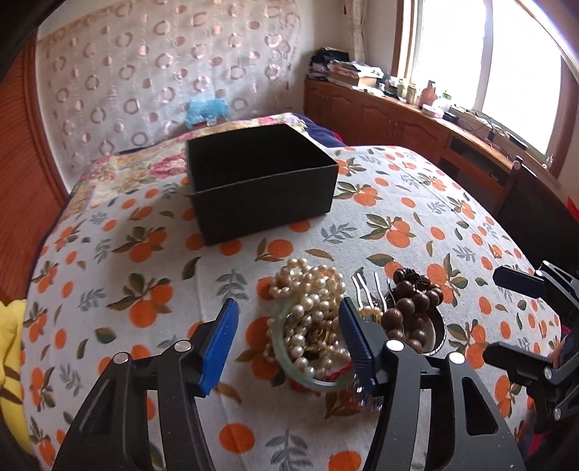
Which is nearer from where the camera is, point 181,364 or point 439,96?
point 181,364

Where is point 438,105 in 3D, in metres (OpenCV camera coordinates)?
(0.968, -0.911, 0.982)

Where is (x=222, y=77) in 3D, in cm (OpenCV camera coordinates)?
(-58.4, -146.6, 145.6)

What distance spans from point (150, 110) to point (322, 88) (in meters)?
1.520

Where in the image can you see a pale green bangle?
(314, 380)

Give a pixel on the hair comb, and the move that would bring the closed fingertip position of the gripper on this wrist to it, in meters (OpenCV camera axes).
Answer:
(365, 290), offset (0.060, 0.000, 0.037)

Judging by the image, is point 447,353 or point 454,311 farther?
point 454,311

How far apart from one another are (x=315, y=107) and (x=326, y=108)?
0.179 meters

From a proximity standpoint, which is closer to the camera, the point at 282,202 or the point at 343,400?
the point at 343,400

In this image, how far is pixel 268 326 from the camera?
14.5 cm

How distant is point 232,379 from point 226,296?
0.203 feet

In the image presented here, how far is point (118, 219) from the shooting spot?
0.211 m

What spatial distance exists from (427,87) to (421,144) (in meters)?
0.501

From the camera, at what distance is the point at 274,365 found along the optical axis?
0.419 feet

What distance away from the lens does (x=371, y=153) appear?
34.0 centimetres

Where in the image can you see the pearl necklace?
(307,308)

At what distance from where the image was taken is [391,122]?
1.206 meters

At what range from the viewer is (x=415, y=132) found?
1.082 meters

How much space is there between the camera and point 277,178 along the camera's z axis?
0.166 metres

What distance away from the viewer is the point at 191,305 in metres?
0.152
